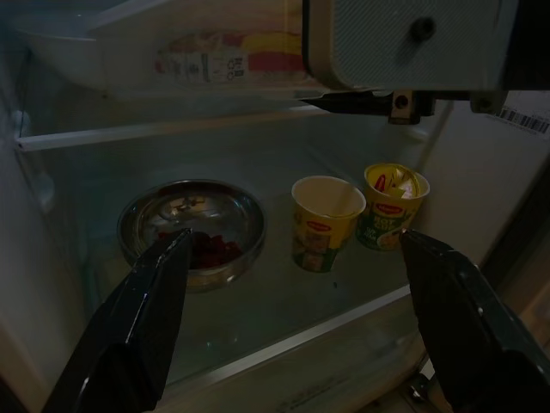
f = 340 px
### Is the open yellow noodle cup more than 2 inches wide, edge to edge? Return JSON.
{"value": true}

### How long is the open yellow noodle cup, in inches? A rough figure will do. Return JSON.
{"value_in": 5}

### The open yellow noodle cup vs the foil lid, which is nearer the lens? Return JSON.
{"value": "open yellow noodle cup"}

